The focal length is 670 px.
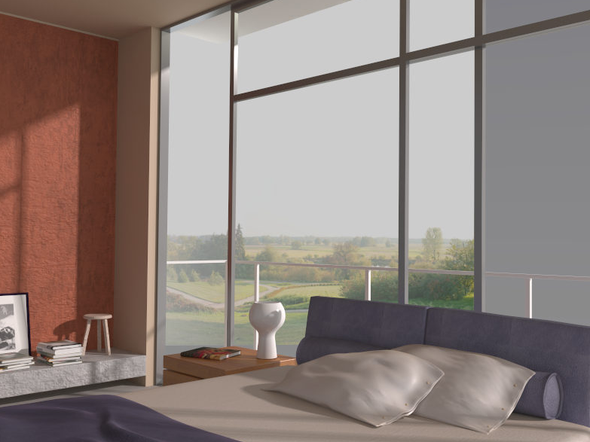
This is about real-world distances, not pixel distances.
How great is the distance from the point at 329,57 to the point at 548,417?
21.5 m

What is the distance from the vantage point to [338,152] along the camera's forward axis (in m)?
23.1

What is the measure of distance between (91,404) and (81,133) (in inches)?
149

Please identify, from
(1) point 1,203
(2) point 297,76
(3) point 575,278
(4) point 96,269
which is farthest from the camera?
(2) point 297,76

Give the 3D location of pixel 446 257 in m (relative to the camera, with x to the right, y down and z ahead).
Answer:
(5.31, 1.27, 23.29)

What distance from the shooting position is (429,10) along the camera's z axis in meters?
23.5

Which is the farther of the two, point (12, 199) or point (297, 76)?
point (297, 76)

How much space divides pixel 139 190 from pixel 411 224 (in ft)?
59.3

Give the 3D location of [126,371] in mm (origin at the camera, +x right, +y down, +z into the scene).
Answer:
(-1431, 1279, 5713)

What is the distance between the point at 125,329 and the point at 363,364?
12.1ft

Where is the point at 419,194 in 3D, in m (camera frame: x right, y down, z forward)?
(4.36, -0.92, 23.28)

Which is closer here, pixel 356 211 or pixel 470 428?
pixel 470 428

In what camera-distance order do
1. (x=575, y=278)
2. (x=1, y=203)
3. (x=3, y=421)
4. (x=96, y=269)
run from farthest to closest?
(x=96, y=269)
(x=1, y=203)
(x=575, y=278)
(x=3, y=421)

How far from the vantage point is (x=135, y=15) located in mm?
5639

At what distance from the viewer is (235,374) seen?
3588 mm

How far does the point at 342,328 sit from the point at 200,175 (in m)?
19.5

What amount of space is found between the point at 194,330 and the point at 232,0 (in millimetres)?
18443

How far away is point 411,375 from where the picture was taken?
2830 millimetres

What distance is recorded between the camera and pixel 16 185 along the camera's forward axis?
18.6ft

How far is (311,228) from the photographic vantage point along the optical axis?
75.4 ft

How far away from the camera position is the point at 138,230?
19.7 feet

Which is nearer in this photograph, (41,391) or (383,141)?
(41,391)

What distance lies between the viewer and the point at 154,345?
590cm
